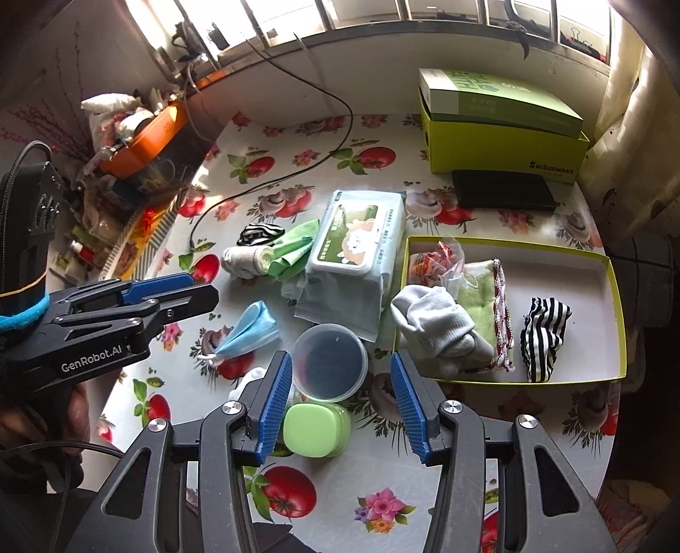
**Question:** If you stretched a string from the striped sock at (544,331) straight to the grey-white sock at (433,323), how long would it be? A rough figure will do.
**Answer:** 12 centimeters

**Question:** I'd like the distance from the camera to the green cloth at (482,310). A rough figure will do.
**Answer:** About 23 centimeters.

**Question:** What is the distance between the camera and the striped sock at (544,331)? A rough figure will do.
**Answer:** About 20 centimeters.

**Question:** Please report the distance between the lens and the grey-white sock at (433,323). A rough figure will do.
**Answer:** Maybe 21 centimeters.

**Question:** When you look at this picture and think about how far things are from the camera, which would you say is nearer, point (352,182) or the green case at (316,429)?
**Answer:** the green case at (316,429)

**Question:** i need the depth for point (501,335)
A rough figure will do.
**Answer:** Point (501,335) sits about 20 centimeters away.

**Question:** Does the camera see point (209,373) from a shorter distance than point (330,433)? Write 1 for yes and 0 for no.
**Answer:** 0

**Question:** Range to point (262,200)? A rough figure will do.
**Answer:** That's 44 centimeters.

